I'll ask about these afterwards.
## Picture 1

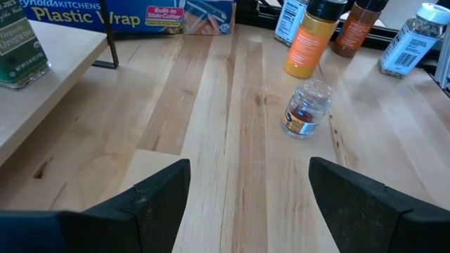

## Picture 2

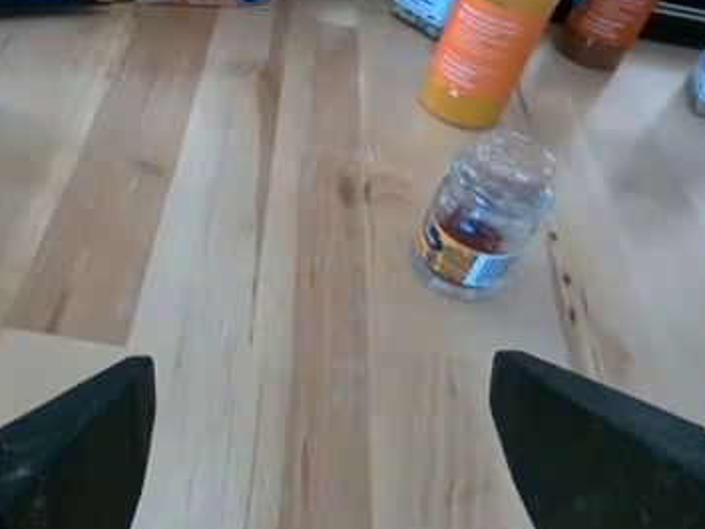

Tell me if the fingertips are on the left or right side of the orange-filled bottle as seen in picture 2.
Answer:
Left.
